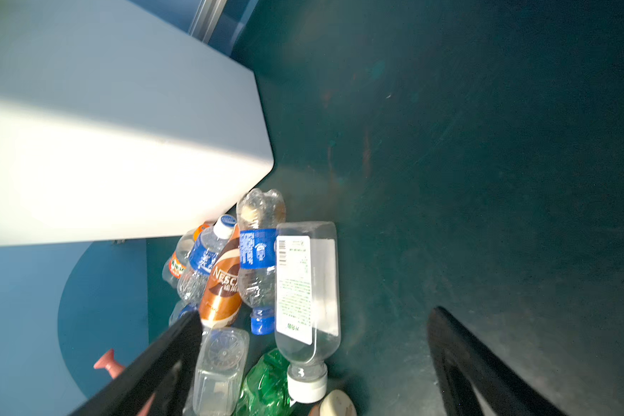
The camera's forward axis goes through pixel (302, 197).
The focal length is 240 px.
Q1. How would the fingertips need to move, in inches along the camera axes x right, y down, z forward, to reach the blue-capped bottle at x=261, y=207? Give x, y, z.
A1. (-2.1, -1.1, 7.8)

